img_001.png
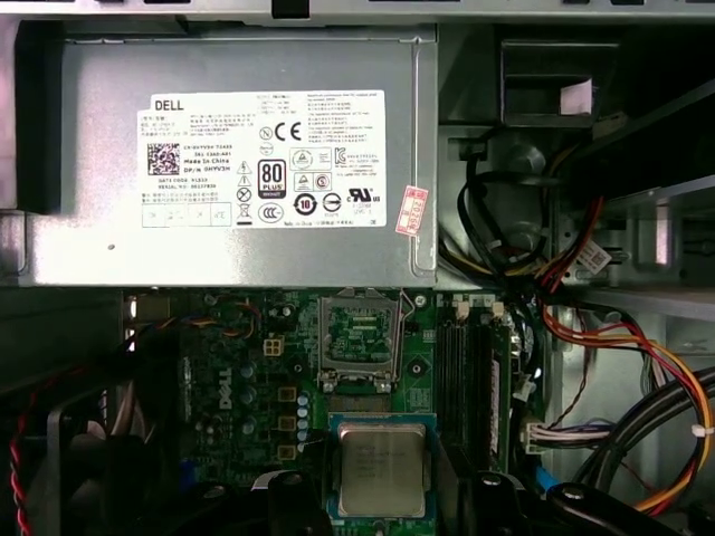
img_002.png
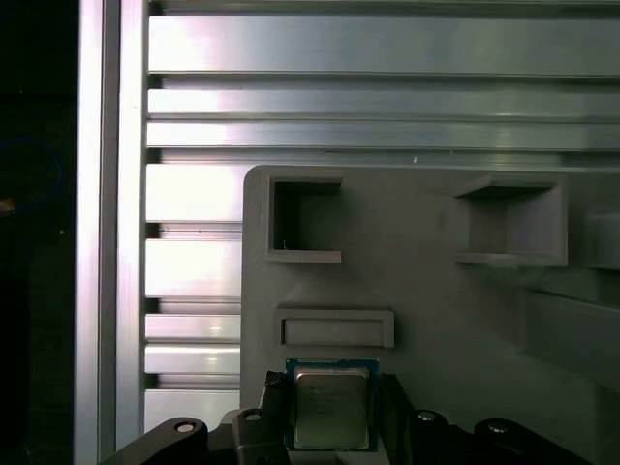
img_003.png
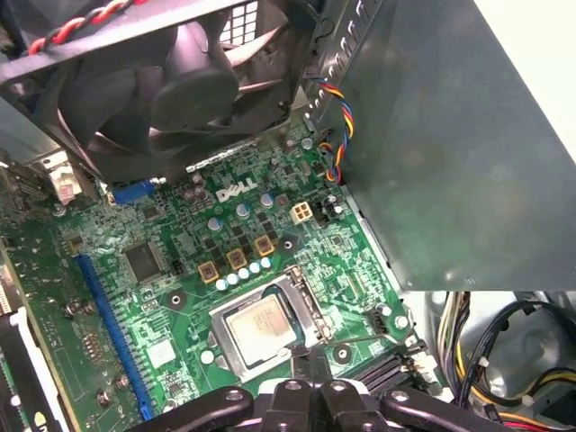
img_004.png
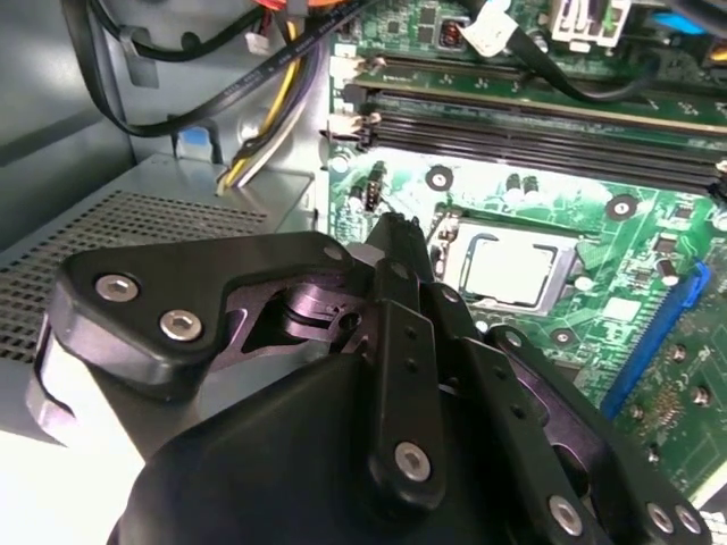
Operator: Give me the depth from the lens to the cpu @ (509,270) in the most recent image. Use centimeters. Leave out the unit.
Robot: 20.6
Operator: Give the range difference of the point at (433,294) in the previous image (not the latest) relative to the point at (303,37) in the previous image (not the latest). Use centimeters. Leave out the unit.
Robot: 11.5
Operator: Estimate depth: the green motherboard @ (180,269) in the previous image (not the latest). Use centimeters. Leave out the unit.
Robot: 21.0
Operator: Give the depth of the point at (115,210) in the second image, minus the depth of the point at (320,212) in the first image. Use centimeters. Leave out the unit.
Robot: 6.7
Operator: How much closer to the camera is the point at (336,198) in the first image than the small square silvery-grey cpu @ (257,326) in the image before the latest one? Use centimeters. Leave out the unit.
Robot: 7.1
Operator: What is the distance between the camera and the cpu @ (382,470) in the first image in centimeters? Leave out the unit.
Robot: 14.9
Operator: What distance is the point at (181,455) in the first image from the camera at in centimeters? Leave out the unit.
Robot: 27.9
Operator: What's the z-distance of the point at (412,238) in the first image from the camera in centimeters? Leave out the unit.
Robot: 13.8
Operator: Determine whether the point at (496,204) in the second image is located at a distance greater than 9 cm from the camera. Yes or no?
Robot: Yes
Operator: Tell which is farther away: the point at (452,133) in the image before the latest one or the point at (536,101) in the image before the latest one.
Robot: point at (452,133) in the image before the latest one
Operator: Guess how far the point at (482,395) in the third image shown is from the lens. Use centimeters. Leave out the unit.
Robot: 21.4
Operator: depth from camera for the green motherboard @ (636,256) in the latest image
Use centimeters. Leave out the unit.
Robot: 19.4
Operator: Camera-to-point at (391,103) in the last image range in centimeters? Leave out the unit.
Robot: 17.9
